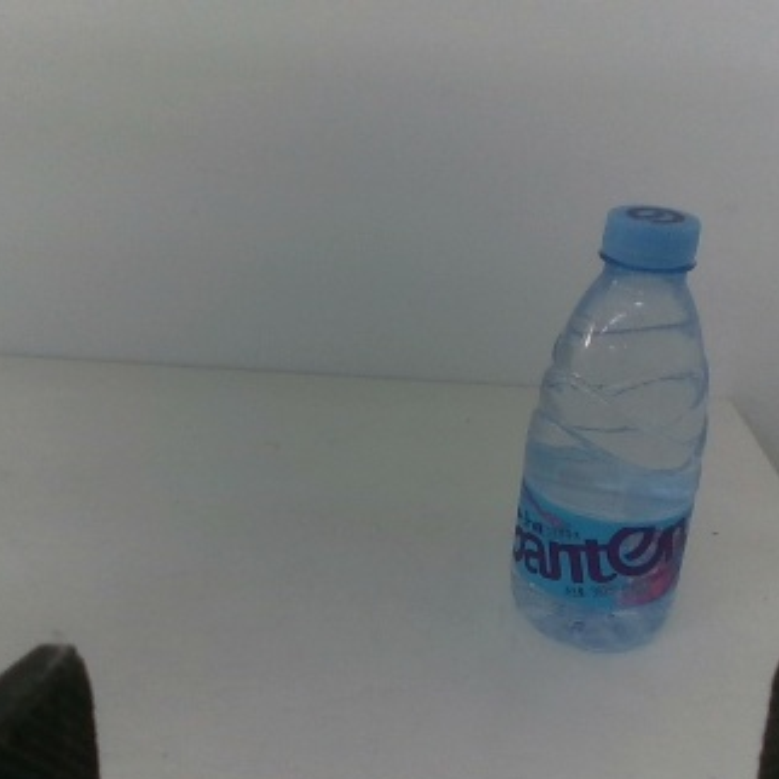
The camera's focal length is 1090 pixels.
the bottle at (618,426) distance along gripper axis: 25 cm
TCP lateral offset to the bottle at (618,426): Right by 8 cm
